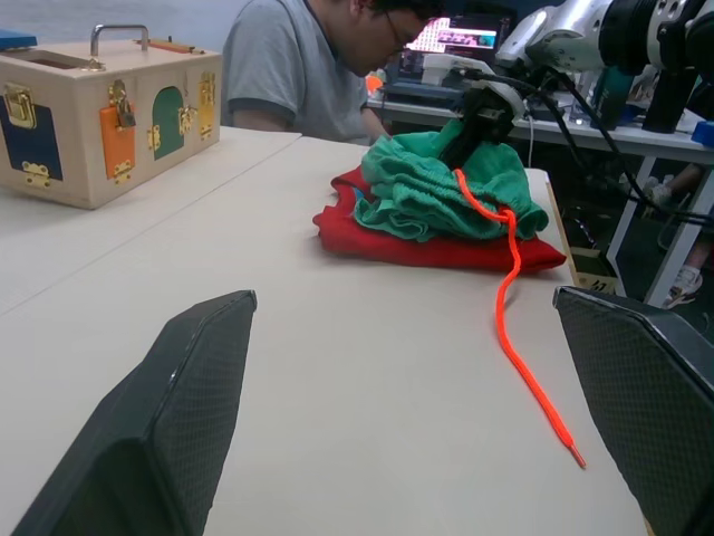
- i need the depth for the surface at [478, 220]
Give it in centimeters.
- approximately 39.3cm
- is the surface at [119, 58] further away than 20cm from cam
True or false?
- true
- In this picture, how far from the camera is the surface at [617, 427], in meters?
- approximately 0.077m
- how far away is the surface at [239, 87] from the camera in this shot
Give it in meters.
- approximately 0.846m
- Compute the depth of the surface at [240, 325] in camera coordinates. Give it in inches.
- approximately 3.6in
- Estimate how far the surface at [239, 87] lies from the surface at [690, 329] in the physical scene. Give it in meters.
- approximately 0.899m
